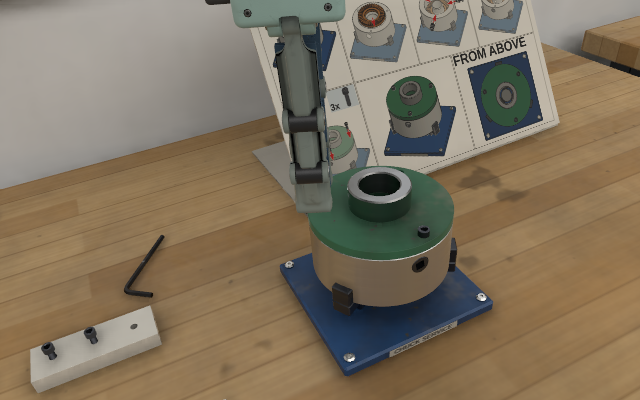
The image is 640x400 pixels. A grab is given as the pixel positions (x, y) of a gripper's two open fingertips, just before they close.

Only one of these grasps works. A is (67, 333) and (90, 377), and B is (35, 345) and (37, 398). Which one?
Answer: A

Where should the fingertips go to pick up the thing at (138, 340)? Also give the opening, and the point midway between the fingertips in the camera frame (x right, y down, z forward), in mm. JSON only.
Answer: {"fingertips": [[69, 328], [107, 376]], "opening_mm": 81, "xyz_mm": [-215, 140, 476]}

